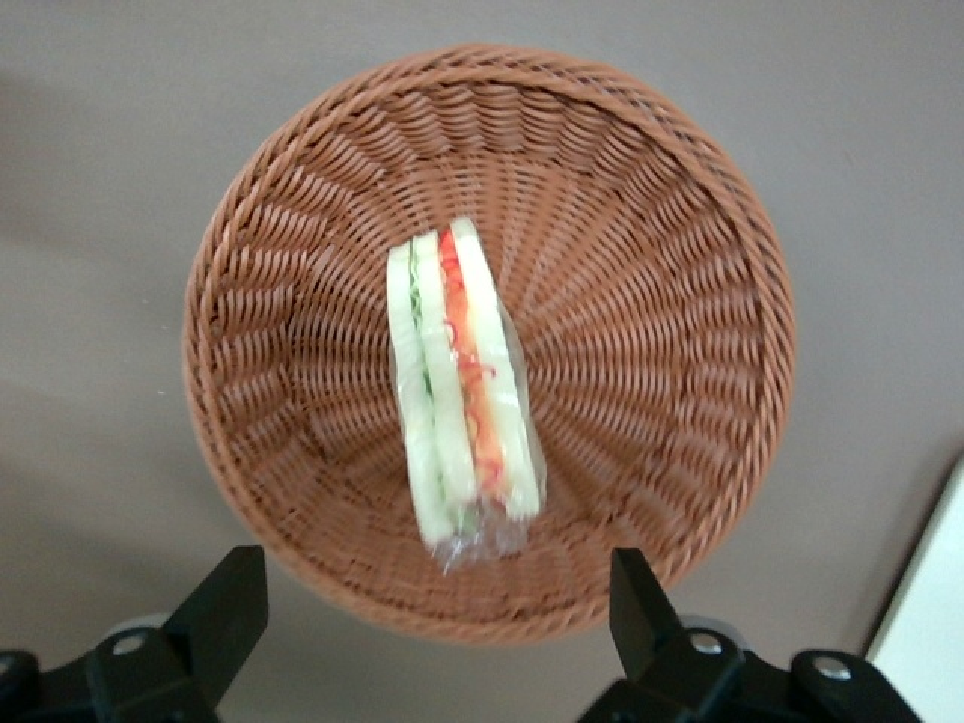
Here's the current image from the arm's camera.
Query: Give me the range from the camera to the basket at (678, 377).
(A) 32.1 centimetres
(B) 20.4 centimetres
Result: A
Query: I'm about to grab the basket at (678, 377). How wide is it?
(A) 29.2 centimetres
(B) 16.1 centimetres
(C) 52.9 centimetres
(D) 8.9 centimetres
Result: A
